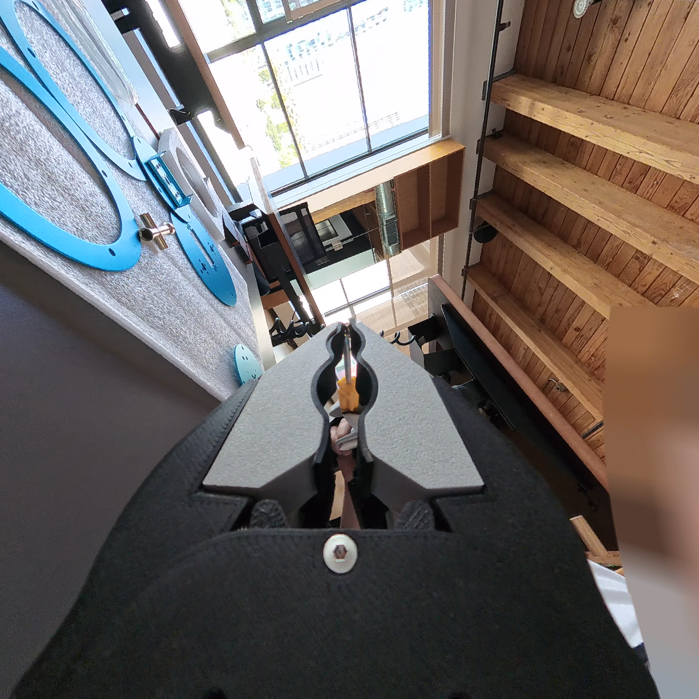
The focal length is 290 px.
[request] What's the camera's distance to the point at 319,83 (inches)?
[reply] Looks like 109.9 inches.
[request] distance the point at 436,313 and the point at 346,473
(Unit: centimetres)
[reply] Estimated: 75.8 centimetres.
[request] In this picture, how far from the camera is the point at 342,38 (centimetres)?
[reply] The camera is 259.2 centimetres from the point at 342,38.
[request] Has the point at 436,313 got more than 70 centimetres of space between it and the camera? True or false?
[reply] True
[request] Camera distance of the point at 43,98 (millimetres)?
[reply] The camera is 163 millimetres from the point at 43,98.
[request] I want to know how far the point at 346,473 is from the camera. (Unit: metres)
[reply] Roughly 0.343 metres from the viewpoint.
